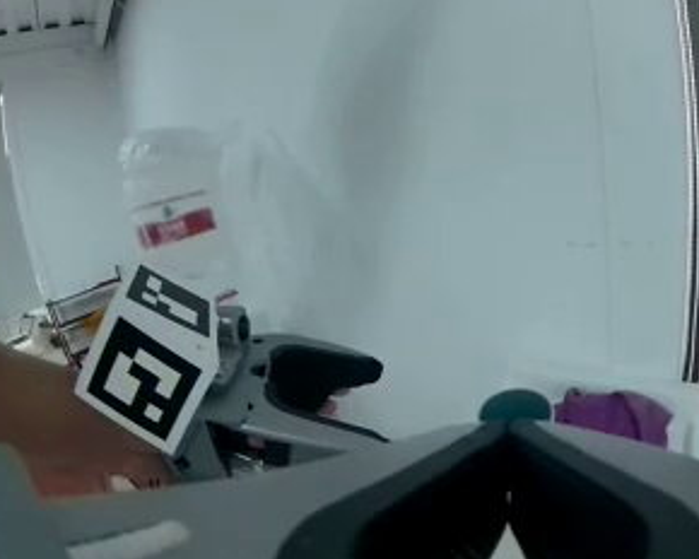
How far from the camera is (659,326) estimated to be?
0.335 m

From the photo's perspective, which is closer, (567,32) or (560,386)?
(567,32)

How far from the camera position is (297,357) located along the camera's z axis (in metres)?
0.314

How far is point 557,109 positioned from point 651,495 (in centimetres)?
43.7

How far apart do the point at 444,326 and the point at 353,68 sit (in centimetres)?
49.7

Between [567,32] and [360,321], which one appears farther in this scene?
[360,321]

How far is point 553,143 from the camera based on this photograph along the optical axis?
14.77 inches

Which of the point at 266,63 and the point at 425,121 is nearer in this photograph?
the point at 425,121

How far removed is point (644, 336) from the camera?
0.355 metres

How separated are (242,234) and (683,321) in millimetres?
1087

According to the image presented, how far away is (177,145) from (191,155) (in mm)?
42

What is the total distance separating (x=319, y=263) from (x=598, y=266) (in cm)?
66.8

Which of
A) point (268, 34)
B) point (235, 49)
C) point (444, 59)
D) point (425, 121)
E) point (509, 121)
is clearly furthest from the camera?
point (235, 49)

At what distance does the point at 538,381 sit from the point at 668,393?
19.3 cm

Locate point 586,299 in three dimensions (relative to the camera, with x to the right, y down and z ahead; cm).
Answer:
(30.4, 3.4, 40.8)

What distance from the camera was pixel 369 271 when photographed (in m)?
0.774

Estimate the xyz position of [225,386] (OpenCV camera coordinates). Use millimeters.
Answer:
(-81, 67, 247)

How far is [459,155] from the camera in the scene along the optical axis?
1.634ft

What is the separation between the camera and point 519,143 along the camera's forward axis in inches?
16.25

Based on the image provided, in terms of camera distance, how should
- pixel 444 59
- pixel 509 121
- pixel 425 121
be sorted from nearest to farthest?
pixel 509 121 → pixel 444 59 → pixel 425 121

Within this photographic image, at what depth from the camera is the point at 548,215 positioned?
414mm

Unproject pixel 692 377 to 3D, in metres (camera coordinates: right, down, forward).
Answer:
(0.562, 0.194, 0.429)

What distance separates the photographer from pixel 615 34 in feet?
0.875
